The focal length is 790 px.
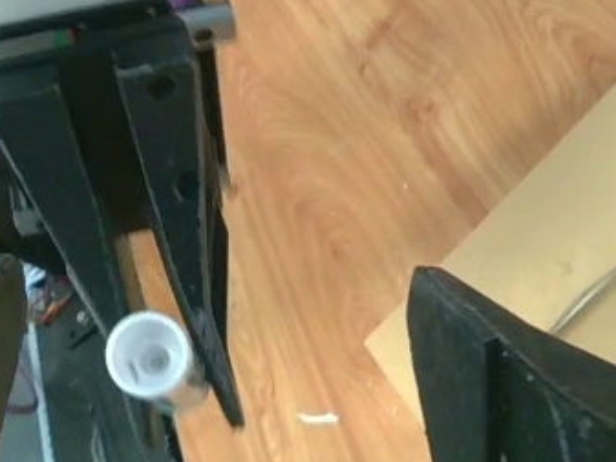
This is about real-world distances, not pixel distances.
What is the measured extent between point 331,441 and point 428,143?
7.98 inches

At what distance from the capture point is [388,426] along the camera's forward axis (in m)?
0.472

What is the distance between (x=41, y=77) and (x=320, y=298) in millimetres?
350

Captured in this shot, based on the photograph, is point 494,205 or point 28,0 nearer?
point 28,0

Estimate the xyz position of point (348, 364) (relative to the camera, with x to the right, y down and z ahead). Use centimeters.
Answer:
(2.4, 8.4, 50.5)

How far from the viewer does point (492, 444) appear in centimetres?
10.1

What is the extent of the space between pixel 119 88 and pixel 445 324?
137mm

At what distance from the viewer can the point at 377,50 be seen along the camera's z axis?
0.593 m

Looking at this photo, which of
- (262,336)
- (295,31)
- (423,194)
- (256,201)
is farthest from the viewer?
(295,31)

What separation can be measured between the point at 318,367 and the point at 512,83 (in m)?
0.221

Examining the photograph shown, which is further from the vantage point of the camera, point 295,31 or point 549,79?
point 295,31

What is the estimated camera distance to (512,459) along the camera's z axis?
0.310 feet

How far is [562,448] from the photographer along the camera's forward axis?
0.261 feet

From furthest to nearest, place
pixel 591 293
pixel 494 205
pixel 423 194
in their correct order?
pixel 423 194 → pixel 494 205 → pixel 591 293

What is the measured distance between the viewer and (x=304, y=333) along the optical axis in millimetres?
535

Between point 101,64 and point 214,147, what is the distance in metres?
0.056

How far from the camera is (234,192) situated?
24.86 inches

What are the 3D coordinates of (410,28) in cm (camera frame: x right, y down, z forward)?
(7.5, -15.1, 58.2)

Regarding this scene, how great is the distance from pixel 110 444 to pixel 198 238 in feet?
1.389

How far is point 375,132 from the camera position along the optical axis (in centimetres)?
56.4

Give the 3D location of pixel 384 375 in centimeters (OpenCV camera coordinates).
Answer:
(4.5, 8.7, 48.6)

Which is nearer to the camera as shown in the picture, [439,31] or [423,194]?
[423,194]

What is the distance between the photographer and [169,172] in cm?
22.5
